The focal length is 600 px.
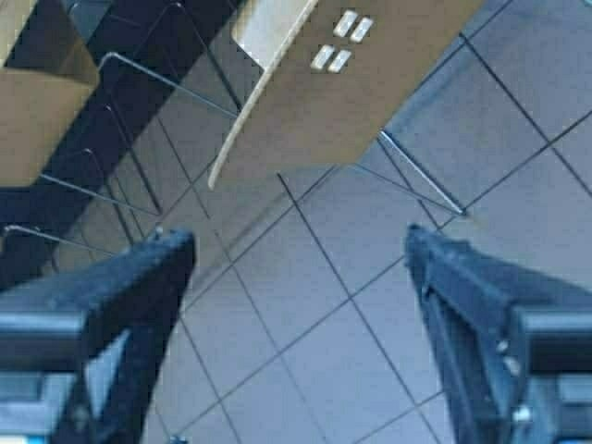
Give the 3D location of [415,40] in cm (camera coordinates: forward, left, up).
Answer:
(70.3, -10.9, 19.4)

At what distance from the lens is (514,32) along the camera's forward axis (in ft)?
3.936

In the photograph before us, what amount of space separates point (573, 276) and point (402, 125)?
47.7cm

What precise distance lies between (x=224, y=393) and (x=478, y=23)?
1.139m

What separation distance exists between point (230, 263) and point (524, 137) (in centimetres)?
82.7

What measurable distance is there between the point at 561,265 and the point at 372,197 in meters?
0.436

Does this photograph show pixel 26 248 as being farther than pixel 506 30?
Yes

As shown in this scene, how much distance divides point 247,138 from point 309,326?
0.942 metres

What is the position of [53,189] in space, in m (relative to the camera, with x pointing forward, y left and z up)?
(2.074, 0.937, 0.053)

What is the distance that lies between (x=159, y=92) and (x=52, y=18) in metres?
0.487

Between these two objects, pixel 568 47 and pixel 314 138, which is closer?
pixel 314 138

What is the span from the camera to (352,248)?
1.408 meters

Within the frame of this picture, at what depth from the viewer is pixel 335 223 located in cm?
143.3

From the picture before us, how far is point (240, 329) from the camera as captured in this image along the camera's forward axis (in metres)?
1.597

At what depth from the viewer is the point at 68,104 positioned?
4.061 ft

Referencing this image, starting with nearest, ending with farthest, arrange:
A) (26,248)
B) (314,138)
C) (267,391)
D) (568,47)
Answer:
(314,138)
(568,47)
(267,391)
(26,248)

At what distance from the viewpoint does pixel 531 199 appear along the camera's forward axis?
3.890ft

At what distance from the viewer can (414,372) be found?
4.340 ft

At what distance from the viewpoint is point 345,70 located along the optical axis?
2.116 feet

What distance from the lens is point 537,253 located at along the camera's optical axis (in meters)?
1.178

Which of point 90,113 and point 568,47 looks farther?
point 90,113

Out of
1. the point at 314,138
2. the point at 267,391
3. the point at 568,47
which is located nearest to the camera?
the point at 314,138

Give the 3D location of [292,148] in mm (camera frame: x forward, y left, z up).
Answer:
(707, 35, 66)
